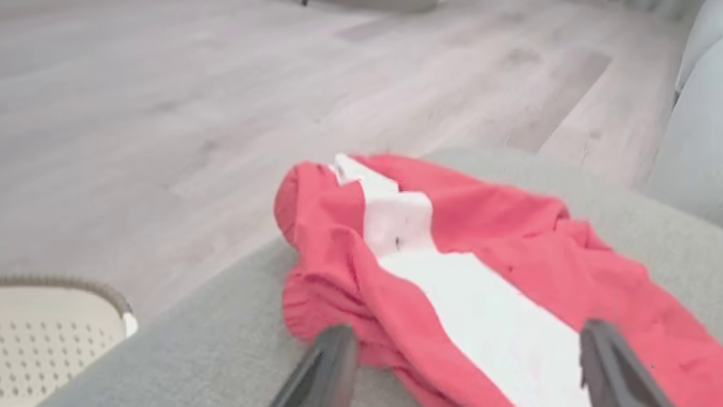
- What's the range from the camera to the spot at (182, 113)?
- 123.4 cm
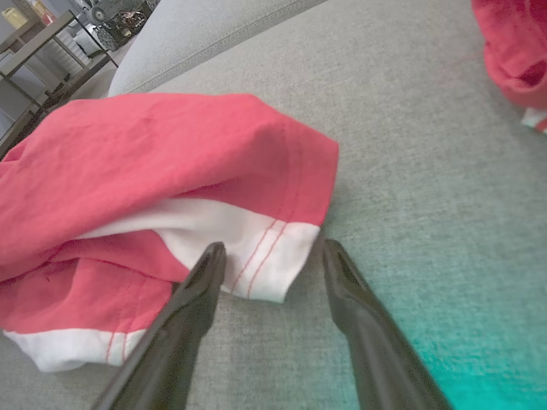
- What's the range from the camera to the spot at (274, 236)?
- 10.5 cm
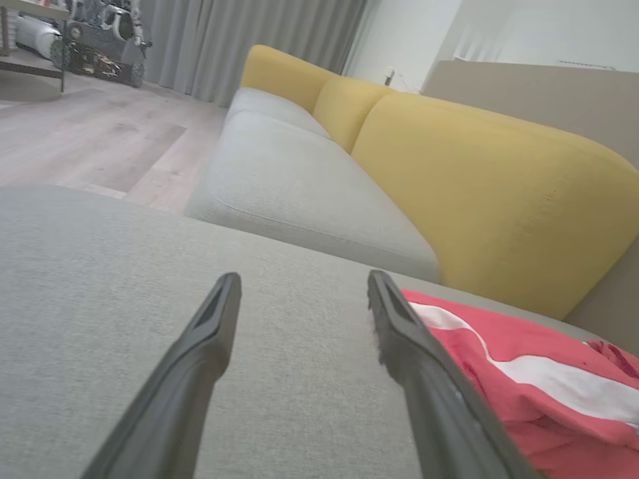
- What's the range from the camera to the spot at (147, 62)?
- 314.3 cm
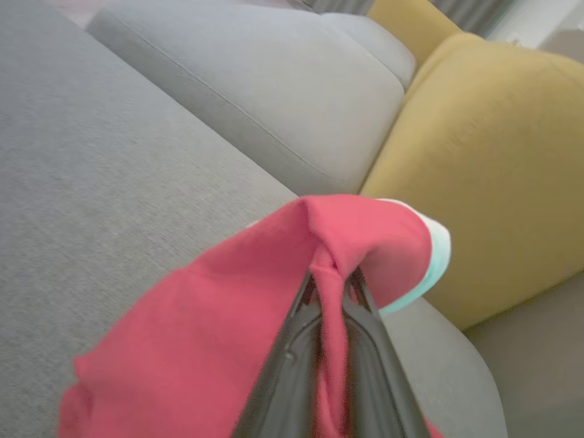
- What's the range from the camera to the spot at (2, 59)?
- 30.4 cm
